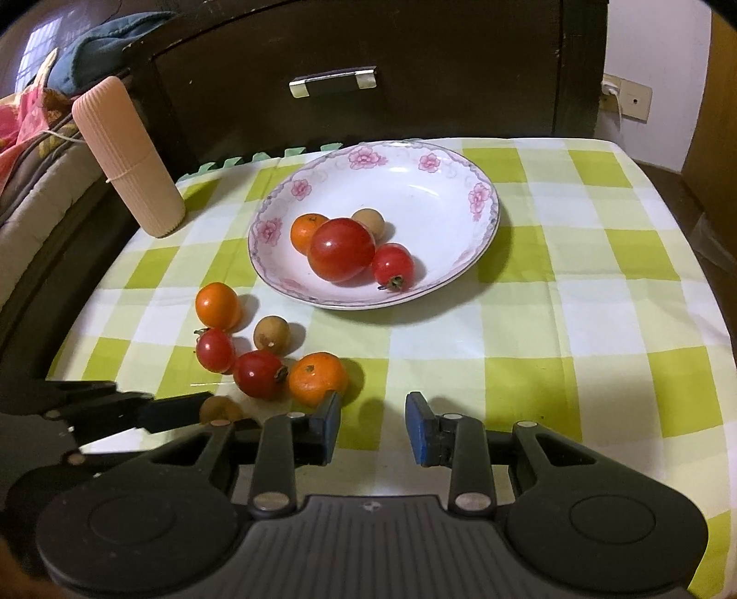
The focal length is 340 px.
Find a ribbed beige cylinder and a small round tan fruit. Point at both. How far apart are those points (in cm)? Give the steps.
Ribbed beige cylinder: pixel (111, 127), depth ≈ 20.3 cm
Small round tan fruit: pixel (272, 329), depth ≈ 20.4 cm
Gap across the image ≈ 24.7 cm
Depth gap = 20.4 − 20.3 = 0.1 cm
Total distance = √(gap across the image² + depth gap²) = √(24.7² + 0.1²) = 24.7 cm
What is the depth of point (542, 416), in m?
0.164
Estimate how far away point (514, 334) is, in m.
0.194
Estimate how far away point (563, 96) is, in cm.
24.5
